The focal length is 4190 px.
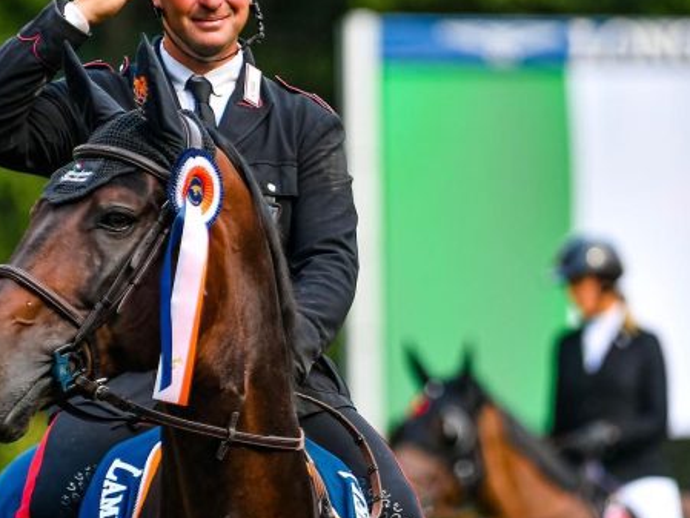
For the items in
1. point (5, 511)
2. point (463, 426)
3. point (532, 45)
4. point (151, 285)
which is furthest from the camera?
point (532, 45)

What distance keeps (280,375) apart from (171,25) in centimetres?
133

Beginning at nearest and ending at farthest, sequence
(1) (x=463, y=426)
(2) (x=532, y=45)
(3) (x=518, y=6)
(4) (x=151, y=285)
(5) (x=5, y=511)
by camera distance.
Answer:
1. (4) (x=151, y=285)
2. (5) (x=5, y=511)
3. (1) (x=463, y=426)
4. (2) (x=532, y=45)
5. (3) (x=518, y=6)

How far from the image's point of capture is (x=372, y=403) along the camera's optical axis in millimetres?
28436

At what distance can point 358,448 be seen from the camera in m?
10.7

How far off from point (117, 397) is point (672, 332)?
22.9m

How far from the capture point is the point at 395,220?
99.9 feet

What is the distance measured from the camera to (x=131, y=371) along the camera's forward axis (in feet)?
29.9

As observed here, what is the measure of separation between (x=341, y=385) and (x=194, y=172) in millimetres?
2145

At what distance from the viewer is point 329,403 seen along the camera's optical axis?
1070 centimetres

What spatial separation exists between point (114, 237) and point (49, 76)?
4.05 ft

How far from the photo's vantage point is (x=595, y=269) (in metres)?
23.4

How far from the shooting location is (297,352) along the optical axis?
9626 mm

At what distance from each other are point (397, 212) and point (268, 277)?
20999 millimetres

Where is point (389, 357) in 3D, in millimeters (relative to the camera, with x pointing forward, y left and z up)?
(30310, -322, -711)

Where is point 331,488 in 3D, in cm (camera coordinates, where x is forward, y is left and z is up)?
(1023, 3, -56)

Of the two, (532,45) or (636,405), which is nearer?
(636,405)

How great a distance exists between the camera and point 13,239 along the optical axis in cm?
4795

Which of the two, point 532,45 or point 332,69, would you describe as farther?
point 332,69

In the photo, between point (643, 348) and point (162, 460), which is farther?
point (643, 348)

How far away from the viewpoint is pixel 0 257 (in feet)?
155

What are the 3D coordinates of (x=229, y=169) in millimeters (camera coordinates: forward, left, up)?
(9387, 258, 200)

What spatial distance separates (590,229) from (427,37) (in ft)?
7.52
